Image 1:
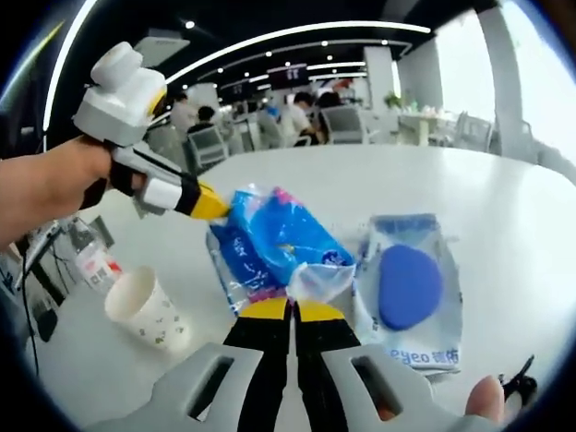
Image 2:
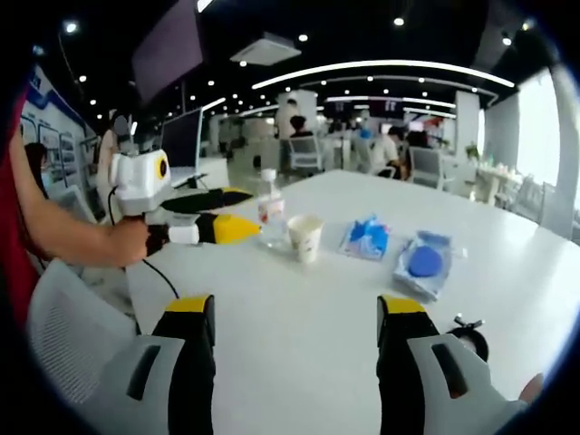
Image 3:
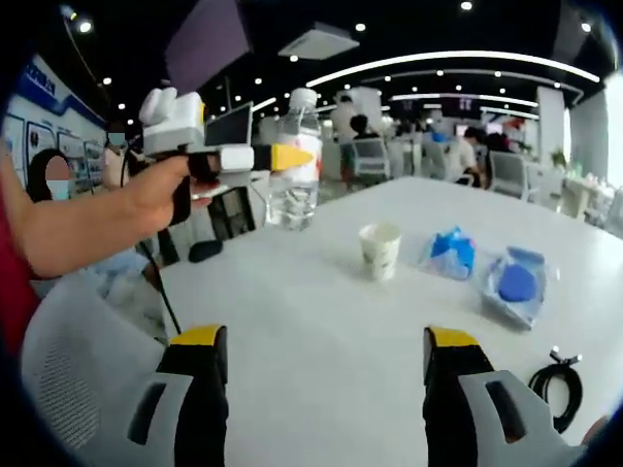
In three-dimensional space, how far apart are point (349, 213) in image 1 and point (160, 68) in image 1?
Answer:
4.84 m or so.
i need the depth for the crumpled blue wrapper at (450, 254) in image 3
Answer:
Its depth is about 0.32 m.
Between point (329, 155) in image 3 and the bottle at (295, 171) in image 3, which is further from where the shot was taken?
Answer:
Farther: point (329, 155) in image 3
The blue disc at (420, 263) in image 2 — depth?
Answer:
It's roughly 0.33 m from the lens.
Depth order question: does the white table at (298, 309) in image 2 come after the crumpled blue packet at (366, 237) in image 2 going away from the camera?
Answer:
no
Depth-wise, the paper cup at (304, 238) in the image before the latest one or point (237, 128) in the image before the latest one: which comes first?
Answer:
It's the paper cup at (304, 238) in the image before the latest one.
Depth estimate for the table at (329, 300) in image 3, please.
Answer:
Close to 0.33 m.
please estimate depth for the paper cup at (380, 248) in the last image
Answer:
That's 0.32 m.
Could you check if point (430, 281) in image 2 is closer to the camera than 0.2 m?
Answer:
no
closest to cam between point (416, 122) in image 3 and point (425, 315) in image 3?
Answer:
Closer: point (425, 315) in image 3
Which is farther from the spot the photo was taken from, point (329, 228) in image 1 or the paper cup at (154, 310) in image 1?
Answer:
Point (329, 228) in image 1 is farther.
